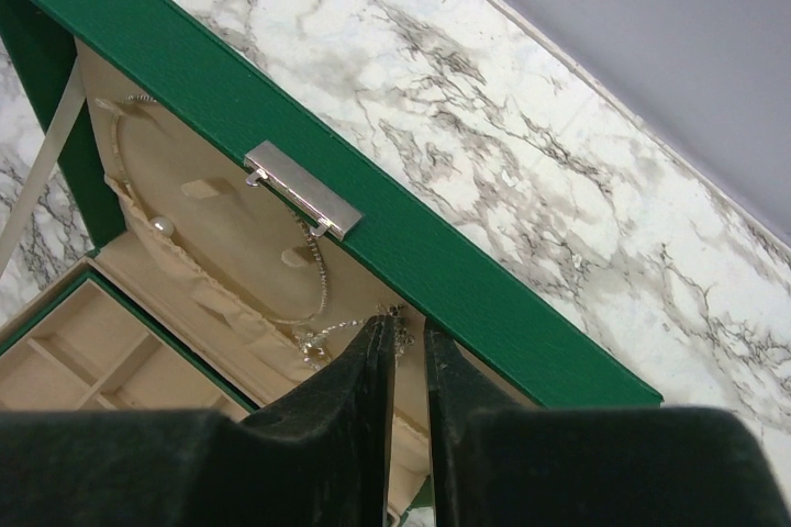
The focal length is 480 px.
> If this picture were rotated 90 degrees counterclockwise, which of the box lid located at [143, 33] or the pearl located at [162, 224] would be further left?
the box lid
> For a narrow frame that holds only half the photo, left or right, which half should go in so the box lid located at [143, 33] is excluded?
right
